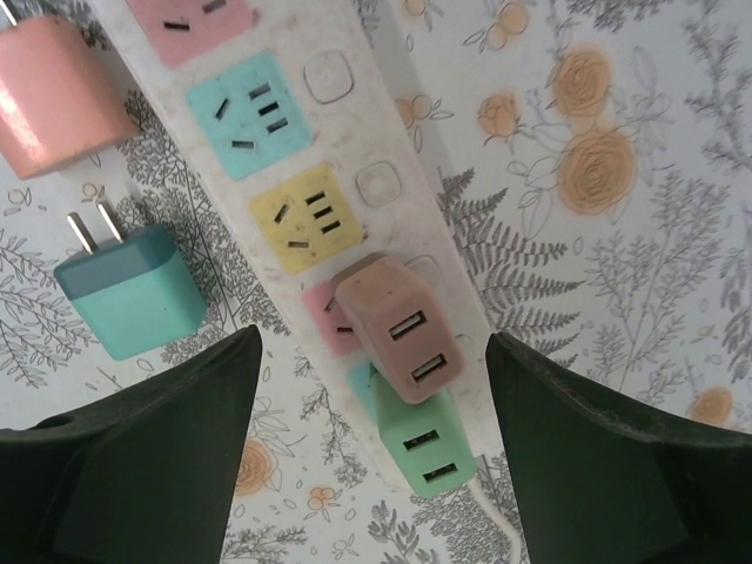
If the teal plug at pixel x=132, y=288 gets towed away from the middle of the image, which side goes last, left or right?
right
From the camera's view, the space between the power strip at pixel x=264, y=88 and the pink plug at pixel x=61, y=106 lies on which side of the power strip at pixel x=264, y=88, right or left?
left
Told to pick the object farther left in the photo, which should the robot choose: the power strip at pixel x=264, y=88 or the pink plug at pixel x=61, y=106?
the pink plug
Would swinging the camera right bring the teal plug at pixel x=132, y=288 closer to the middle of the image?
no
